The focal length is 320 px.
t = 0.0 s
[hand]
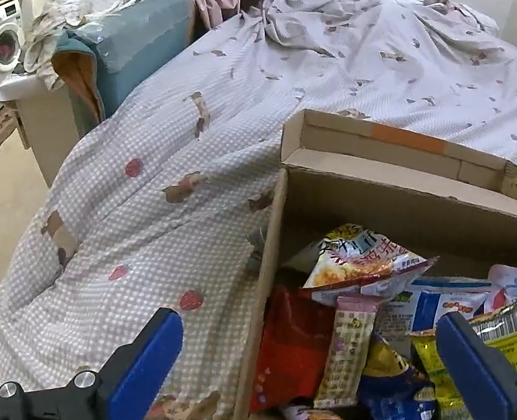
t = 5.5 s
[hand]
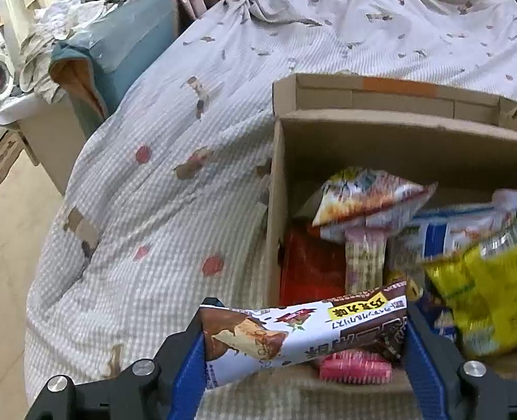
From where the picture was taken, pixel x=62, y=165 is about 75.1 centimeters away.
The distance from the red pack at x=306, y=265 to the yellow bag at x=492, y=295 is 14.1 centimeters.
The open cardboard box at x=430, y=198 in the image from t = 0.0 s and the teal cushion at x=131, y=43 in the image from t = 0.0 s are 43.6 centimeters apart.
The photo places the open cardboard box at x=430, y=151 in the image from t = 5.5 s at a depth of 23.6 centimeters.
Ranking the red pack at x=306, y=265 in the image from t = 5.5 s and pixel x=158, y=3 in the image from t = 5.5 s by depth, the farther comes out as pixel x=158, y=3 in the image from t = 5.5 s.
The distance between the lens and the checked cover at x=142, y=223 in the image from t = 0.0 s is 35.4 centimeters.
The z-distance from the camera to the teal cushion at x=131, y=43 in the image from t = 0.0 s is 39.5 centimeters.
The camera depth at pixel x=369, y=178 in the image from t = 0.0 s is 21.2 centimeters.
